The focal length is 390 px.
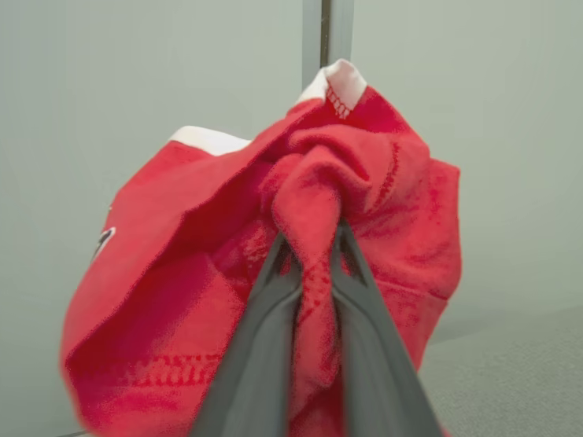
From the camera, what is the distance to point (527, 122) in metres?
0.77

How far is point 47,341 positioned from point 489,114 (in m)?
0.93

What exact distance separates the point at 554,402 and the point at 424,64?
55.6 centimetres

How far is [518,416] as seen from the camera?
471mm

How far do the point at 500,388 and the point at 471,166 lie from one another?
1.432 ft

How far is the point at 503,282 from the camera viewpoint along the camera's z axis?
3.103 feet

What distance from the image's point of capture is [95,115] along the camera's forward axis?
0.56 metres

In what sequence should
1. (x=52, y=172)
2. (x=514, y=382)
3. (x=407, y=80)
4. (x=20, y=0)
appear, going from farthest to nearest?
(x=407, y=80) > (x=52, y=172) > (x=514, y=382) > (x=20, y=0)

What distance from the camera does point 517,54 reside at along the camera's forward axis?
698 mm

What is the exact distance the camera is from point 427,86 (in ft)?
2.23

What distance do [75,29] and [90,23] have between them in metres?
0.02

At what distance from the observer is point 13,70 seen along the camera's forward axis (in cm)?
50.6

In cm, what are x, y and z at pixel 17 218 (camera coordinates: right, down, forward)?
(-42.1, -0.1, 59.3)

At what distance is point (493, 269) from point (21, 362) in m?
1.01

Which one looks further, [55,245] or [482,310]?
[482,310]

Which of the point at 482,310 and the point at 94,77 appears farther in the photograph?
the point at 482,310

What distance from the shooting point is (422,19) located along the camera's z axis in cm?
62.6

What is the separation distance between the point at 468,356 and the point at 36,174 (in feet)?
2.32

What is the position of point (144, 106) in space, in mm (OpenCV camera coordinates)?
(-219, -168, 572)

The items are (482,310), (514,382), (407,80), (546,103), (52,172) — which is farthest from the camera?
(482,310)

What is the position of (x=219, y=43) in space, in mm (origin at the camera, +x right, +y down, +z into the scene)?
(-106, -259, 558)

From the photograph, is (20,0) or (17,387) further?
(17,387)

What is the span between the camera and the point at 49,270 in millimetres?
641
